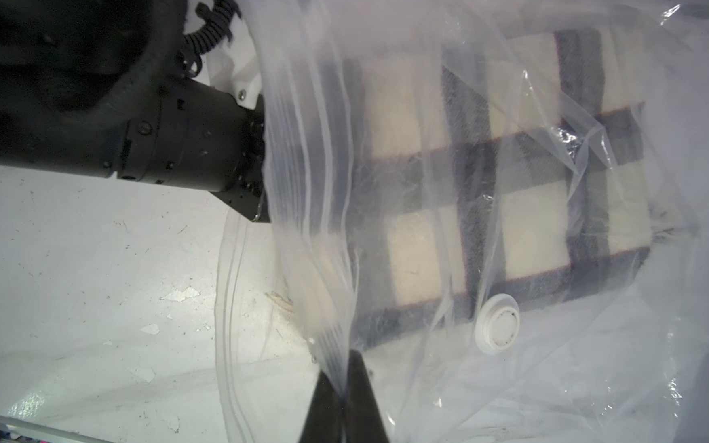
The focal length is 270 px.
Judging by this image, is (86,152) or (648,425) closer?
(86,152)

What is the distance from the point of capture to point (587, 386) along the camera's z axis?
32.0 cm

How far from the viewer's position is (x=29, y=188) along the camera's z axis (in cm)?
24.8

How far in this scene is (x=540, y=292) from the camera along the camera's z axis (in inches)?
11.11

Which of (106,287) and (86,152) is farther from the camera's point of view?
(106,287)

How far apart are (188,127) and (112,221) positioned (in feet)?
0.688

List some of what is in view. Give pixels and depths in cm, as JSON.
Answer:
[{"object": "white valve cap", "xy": [499, 326], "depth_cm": 27.9}]

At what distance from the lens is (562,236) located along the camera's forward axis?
277 millimetres

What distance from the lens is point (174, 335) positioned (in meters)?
0.277

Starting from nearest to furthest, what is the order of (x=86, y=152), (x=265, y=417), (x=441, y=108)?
(x=86, y=152), (x=441, y=108), (x=265, y=417)

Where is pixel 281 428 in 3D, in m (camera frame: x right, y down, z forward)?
(-0.082, 0.215, 0.302)

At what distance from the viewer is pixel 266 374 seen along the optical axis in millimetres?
293

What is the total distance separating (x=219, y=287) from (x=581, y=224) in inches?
14.52

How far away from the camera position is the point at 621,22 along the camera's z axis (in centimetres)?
26.2

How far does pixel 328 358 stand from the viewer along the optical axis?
0.284 ft

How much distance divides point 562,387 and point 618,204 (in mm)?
191

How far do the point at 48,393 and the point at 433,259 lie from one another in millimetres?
414

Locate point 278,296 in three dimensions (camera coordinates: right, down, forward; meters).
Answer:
(-0.081, 0.075, 0.287)
